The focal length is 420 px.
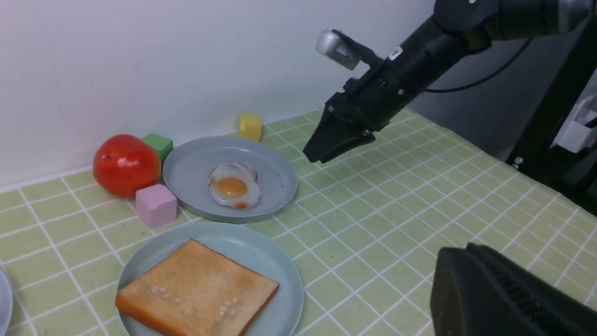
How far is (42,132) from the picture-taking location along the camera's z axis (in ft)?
1.67

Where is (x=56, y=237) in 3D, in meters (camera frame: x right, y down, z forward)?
(-0.272, 0.071, 0.472)

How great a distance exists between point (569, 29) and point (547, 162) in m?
0.58

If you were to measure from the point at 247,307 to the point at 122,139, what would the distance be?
25.8 cm

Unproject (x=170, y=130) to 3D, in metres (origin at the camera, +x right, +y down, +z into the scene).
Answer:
(-0.198, -0.064, 0.636)

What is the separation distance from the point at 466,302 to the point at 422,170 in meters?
0.69

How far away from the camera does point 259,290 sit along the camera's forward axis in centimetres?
44.3

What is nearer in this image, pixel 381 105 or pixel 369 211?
pixel 381 105

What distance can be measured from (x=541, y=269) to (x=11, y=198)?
698 mm

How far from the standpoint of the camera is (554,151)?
0.89 meters

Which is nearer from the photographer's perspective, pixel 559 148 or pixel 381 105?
pixel 381 105

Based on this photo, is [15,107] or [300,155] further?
[300,155]

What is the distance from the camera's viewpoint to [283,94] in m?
0.77

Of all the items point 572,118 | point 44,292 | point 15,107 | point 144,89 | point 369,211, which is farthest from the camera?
point 572,118

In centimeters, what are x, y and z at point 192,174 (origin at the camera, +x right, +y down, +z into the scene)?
(-15.5, 0.2, 60.2)

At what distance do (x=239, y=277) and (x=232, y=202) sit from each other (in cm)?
12.7

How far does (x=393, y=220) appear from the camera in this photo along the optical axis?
0.62m

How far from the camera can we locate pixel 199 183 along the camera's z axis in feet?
1.94

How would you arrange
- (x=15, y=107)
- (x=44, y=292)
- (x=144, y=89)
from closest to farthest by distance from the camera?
(x=44, y=292) < (x=15, y=107) < (x=144, y=89)

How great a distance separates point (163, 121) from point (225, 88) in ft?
0.36

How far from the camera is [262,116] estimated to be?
759 mm

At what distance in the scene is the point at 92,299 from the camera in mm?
419

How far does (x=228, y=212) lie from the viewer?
55.6 cm
